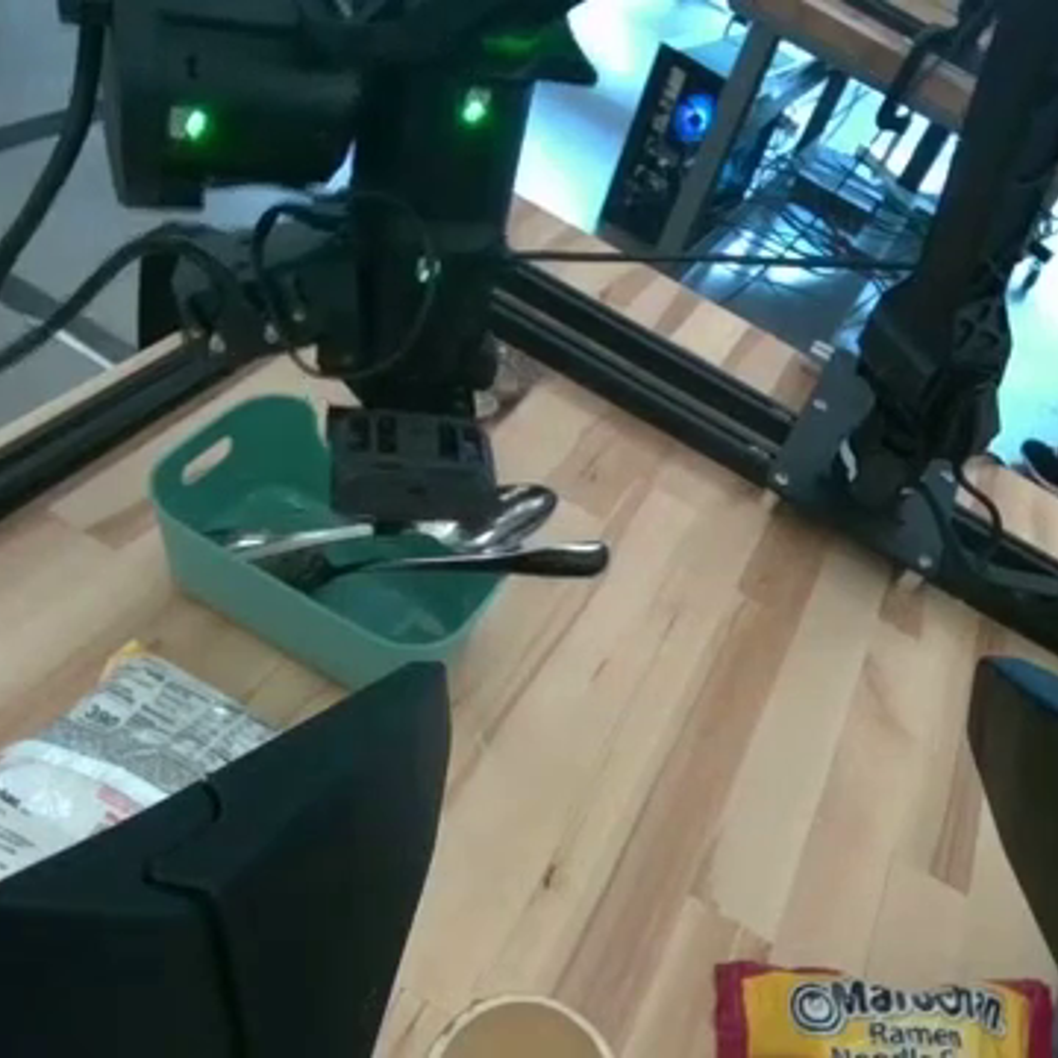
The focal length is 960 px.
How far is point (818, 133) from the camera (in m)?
2.713
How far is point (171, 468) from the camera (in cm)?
42.6
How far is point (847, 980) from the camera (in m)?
0.386
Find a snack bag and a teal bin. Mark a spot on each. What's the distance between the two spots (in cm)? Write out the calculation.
Snack bag: at (789, 1012), depth ≈ 37.8 cm
Teal bin: at (239, 480), depth ≈ 47.5 cm
Gap in the image plane ≈ 33.9 cm
Depth gap = 47.5 − 37.8 = 9.7 cm
Distance = √(gap in the image plane² + depth gap²) = √(33.9² + 9.7²) = 35.3 cm
